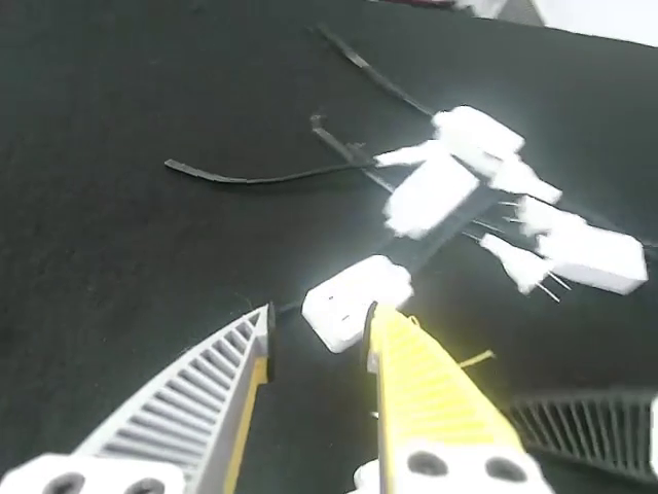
I'd like the distance from the camera to pixel column 312, row 97. Tell me briefly.
=> It's about 32.2 cm away.
Calculate the distance from pixel column 84, row 473 to pixel column 84, row 197. Tell me briefly.
=> About 21.3 cm apart.
Which object has the greater depth, pixel column 585, row 145 or pixel column 484, row 341? Tell me briefly.
=> That's pixel column 585, row 145.
